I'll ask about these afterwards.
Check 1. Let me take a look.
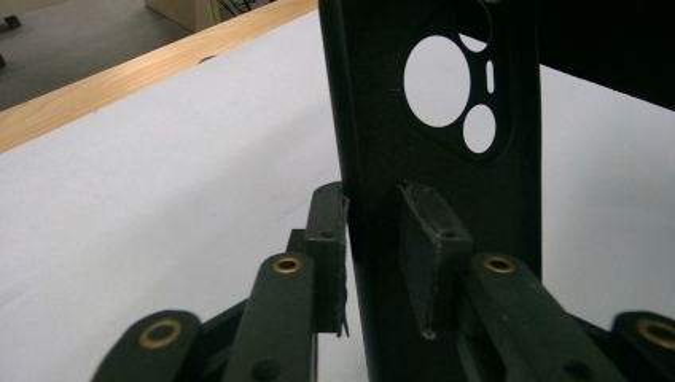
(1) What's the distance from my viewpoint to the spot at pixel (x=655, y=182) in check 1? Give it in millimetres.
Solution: Around 302mm
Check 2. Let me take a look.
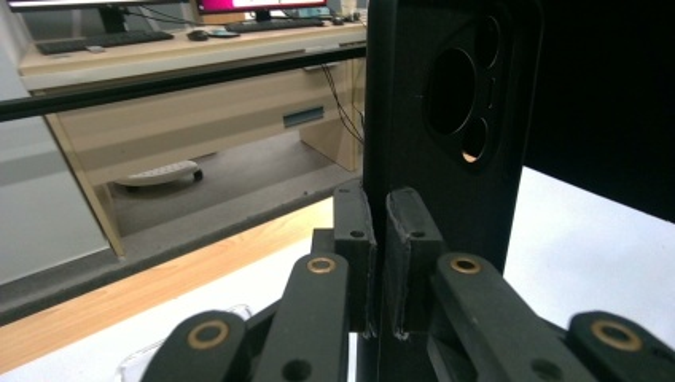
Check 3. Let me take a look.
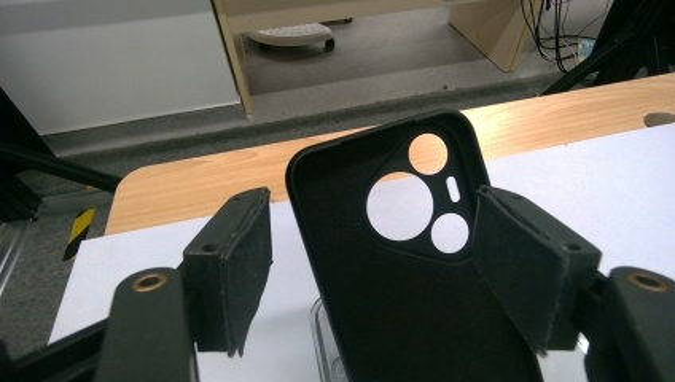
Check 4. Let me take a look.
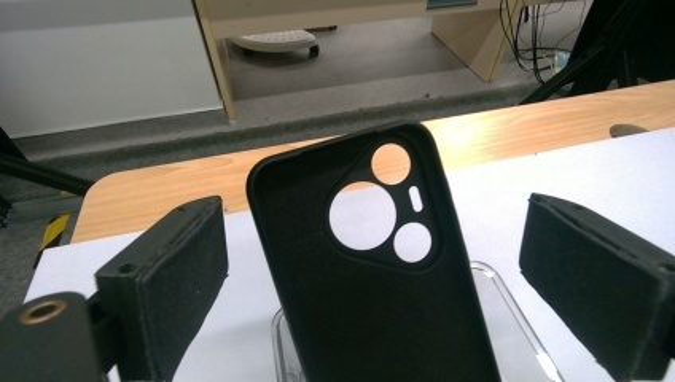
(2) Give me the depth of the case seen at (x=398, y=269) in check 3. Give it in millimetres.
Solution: Around 143mm
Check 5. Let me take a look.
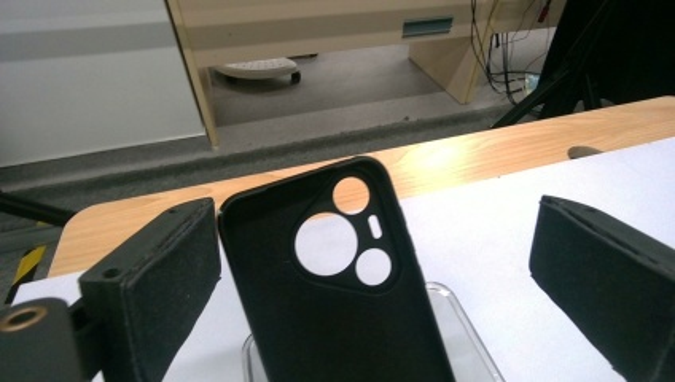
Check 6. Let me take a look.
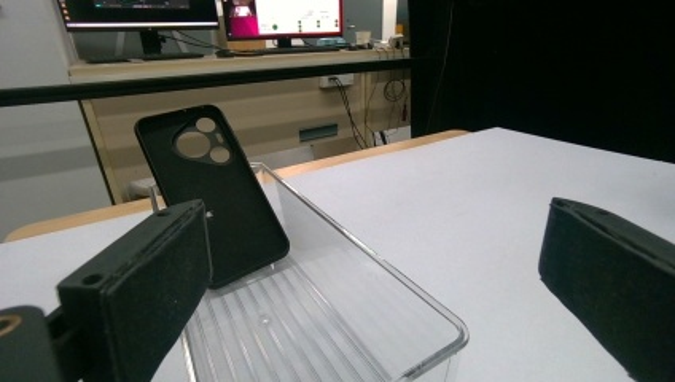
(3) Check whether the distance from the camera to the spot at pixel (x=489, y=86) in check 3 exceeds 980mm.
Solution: Yes
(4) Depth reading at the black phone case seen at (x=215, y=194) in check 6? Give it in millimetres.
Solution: Around 301mm
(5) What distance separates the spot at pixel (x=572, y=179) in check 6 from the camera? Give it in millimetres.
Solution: Around 454mm
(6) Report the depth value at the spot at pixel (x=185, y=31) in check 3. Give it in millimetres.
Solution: Around 1101mm
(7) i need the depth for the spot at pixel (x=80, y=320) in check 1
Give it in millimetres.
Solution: Around 205mm
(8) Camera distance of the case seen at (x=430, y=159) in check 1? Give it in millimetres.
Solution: Around 99mm
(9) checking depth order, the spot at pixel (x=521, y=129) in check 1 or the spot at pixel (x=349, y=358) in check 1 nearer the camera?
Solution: The spot at pixel (x=521, y=129) in check 1
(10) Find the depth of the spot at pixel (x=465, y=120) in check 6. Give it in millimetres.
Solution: Around 1645mm
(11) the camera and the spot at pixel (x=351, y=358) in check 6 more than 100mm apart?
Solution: Yes
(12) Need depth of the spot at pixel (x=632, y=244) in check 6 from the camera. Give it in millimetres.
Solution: Around 63mm
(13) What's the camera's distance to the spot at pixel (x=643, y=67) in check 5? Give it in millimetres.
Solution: Around 1157mm
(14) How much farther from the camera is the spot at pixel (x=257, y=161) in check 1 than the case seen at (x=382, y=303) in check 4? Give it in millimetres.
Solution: 150mm
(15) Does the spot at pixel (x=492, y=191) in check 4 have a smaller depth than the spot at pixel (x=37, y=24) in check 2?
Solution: Yes
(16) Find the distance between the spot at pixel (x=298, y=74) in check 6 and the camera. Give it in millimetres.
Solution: Around 1199mm
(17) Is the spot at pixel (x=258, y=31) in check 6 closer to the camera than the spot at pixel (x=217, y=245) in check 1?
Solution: No
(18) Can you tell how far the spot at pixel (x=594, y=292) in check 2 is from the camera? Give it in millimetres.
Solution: Around 382mm
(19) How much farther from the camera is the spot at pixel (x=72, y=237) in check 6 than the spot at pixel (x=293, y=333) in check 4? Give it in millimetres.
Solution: 221mm
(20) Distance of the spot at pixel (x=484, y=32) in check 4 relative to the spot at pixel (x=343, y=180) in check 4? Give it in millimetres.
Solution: Around 1699mm
